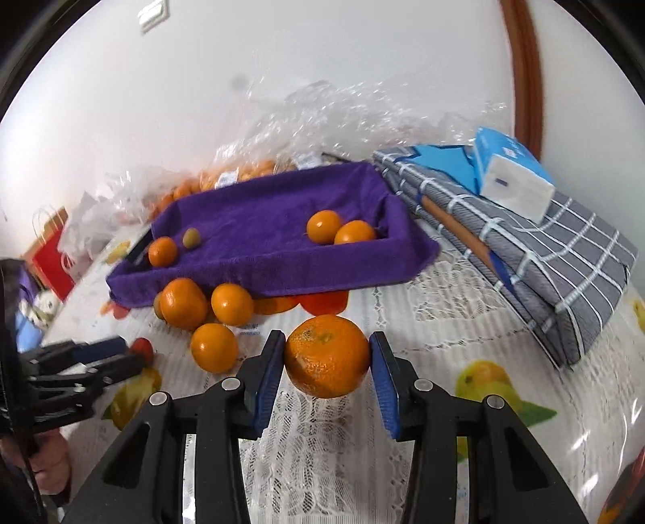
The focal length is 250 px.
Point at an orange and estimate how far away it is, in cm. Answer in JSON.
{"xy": [327, 350], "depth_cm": 10.2}
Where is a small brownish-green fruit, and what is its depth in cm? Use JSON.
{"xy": [191, 239], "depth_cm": 27.1}
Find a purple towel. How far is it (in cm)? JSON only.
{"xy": [256, 244], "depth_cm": 26.0}
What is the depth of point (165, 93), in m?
0.37
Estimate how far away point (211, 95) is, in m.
0.39
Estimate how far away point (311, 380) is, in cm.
10.0
